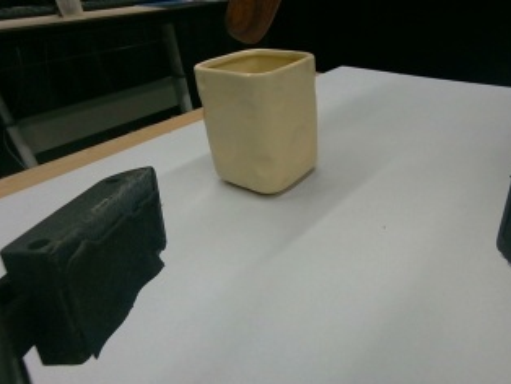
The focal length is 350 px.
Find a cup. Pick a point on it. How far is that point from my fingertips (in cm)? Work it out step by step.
Where the fingertips would meet: pixel (338, 215), depth ≈ 11.2 cm
Cup: pixel (257, 117), depth ≈ 27.2 cm
Ahead = object depth − fingertip depth = 27.2 − 11.2 = 16.0 cm
Right of the fingertips ≈ -4.6 cm
Down from the fingertips ≈ -6.6 cm
Distance = √(ahead² + right² + down²) = √(16.0² + (-4.6)² + (-6.6)²) = 17.9 cm
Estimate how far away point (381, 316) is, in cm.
20.4
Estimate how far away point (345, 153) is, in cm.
38.1
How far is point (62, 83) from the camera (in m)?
1.593
